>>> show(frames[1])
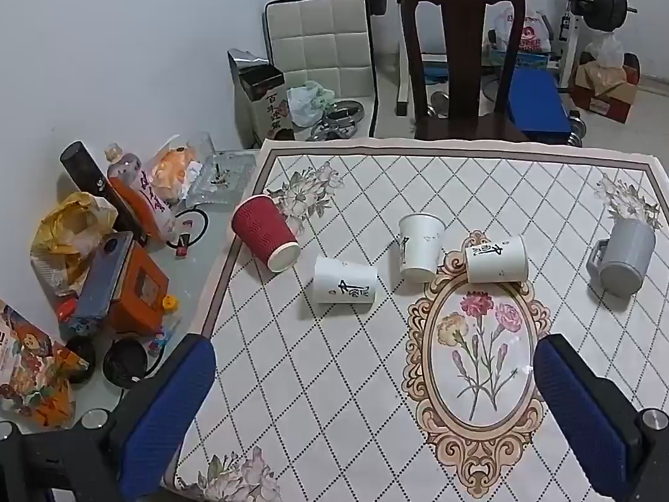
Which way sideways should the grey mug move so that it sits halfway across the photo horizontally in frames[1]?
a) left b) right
a
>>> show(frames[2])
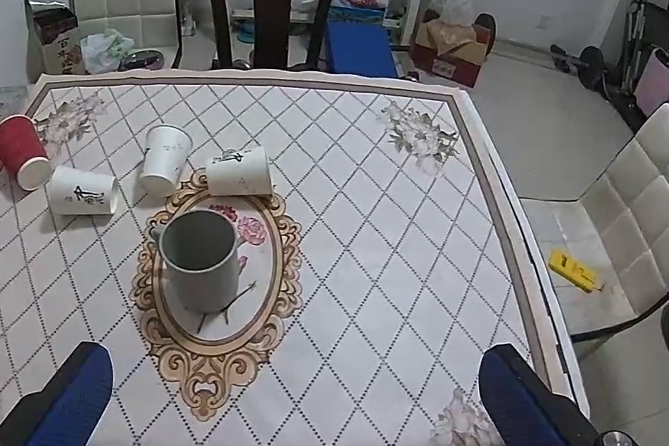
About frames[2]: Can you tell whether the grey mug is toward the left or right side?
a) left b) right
a
